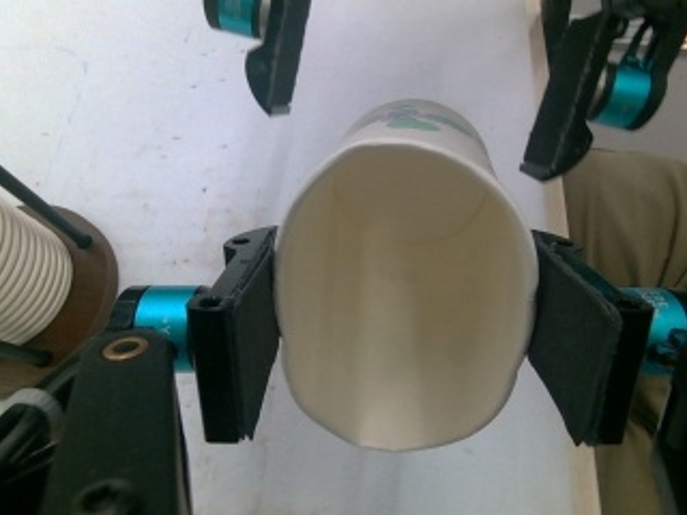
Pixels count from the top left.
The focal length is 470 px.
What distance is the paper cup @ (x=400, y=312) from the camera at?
11.6 cm
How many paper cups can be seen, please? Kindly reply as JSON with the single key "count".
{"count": 1}
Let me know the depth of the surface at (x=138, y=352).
7.0 cm
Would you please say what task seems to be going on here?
A gripper seems to be holding a paper cup between its two dark pads.
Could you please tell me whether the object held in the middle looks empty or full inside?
It looks empty
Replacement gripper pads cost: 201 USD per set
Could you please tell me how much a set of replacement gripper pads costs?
A set of replacement gripper pads costs 201 USD.
